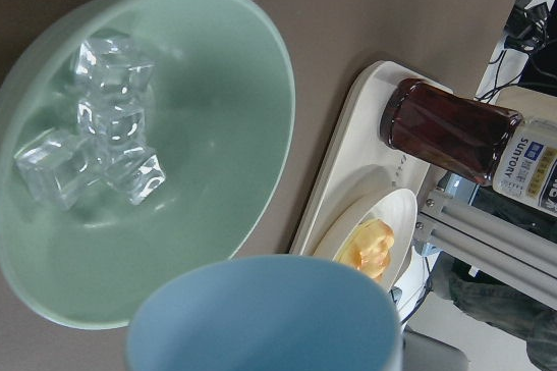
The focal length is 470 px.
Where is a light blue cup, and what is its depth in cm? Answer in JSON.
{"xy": [266, 327], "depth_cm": 15.9}
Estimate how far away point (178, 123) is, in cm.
23.5
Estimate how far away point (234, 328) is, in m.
0.157
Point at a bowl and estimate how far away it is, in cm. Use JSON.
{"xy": [82, 264], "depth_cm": 20.5}
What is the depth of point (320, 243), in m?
0.416
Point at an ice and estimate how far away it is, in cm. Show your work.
Position in the image: (58, 164)
Edge pixels: (29, 191), (93, 140)
Size in the image = √((93 − 29)² + (191 − 140)²) = 82 px
True size ≈ 3.4 cm
Depth = focal length × true size ÷ size in the image = 470 × 3.4 ÷ 82 = 19.5 cm
